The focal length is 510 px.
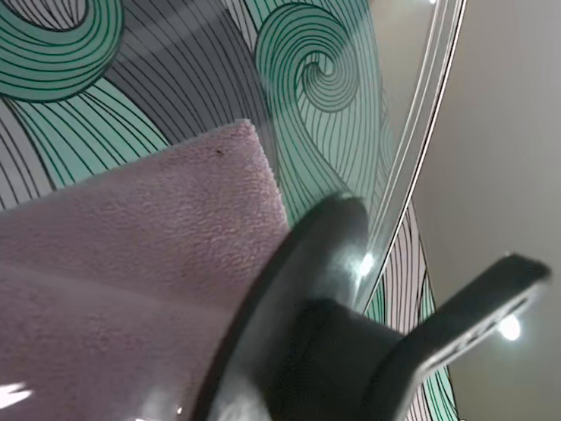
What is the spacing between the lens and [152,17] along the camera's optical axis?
0.67 m

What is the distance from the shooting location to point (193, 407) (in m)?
0.08

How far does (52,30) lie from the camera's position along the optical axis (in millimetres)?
633

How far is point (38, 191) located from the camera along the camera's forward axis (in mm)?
619

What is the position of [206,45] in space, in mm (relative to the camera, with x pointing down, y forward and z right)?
(-188, 685, -82)

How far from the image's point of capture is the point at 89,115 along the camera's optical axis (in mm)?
639

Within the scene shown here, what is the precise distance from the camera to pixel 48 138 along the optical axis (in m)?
0.62

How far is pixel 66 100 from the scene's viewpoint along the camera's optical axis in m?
0.63

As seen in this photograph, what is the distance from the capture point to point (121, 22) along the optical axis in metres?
0.66

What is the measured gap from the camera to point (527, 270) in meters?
0.08

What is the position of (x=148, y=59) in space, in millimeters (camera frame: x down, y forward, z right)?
(-162, 662, -143)
